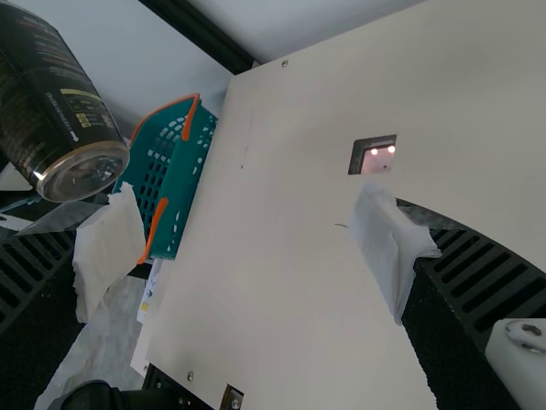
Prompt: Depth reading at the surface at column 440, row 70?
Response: 43.3 cm

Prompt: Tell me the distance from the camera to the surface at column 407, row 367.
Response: 35.1 cm

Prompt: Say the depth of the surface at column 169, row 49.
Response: 79.6 cm

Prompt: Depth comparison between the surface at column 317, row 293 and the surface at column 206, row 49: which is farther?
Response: The surface at column 206, row 49

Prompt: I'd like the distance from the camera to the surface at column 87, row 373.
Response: 230.8 cm

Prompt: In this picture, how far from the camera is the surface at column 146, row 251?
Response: 69.3 cm

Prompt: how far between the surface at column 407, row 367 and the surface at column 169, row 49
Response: 76.4 cm

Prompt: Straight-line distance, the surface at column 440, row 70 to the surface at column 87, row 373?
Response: 267.0 cm

